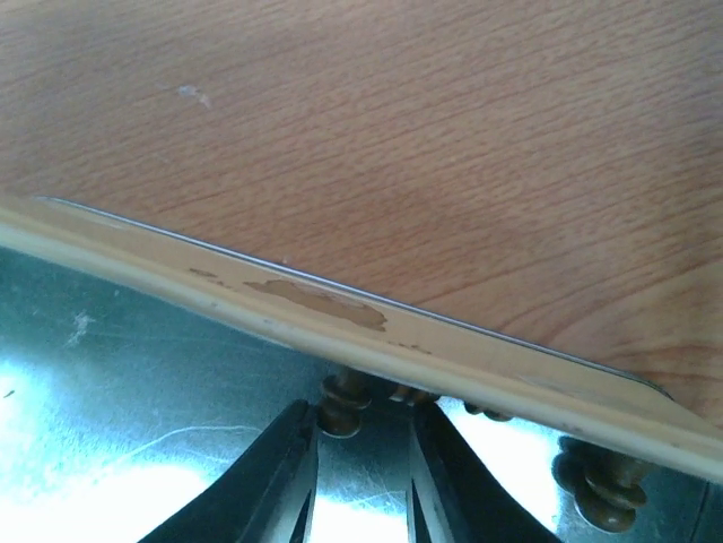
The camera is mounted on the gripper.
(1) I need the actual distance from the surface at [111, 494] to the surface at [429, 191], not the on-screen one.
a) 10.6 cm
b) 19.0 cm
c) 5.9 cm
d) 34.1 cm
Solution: a
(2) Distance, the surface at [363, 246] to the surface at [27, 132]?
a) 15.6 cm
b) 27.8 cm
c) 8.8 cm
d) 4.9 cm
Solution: c
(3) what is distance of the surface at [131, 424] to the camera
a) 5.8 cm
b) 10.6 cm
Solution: b
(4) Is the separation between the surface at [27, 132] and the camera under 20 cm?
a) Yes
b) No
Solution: a
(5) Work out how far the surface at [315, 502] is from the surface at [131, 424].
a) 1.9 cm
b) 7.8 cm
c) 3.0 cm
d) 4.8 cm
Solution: d
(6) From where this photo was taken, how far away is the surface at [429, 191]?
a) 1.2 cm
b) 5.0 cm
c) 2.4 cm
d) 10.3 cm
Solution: d
